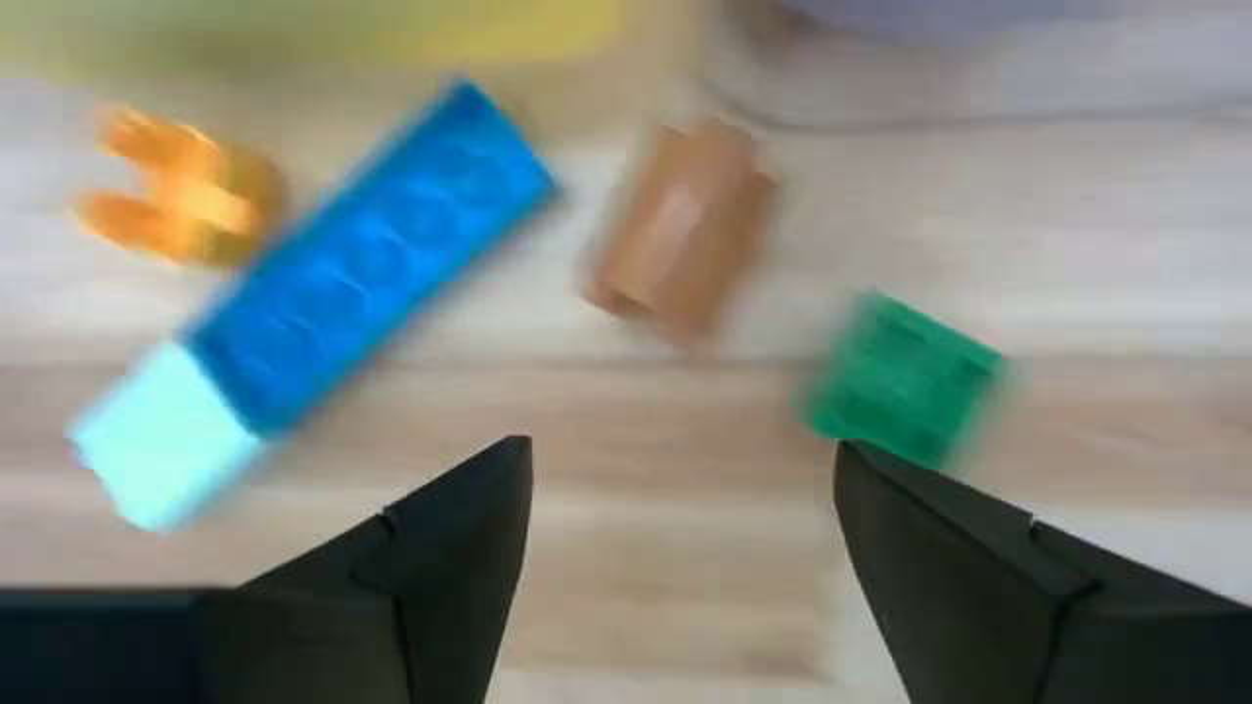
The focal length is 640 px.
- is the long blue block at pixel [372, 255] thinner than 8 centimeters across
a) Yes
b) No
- a)
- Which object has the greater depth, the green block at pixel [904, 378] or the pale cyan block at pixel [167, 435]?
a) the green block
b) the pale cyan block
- b)
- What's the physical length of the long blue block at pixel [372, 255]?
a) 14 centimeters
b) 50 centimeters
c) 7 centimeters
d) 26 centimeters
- a)
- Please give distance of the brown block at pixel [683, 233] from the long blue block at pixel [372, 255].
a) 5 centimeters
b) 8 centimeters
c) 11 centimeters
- b)
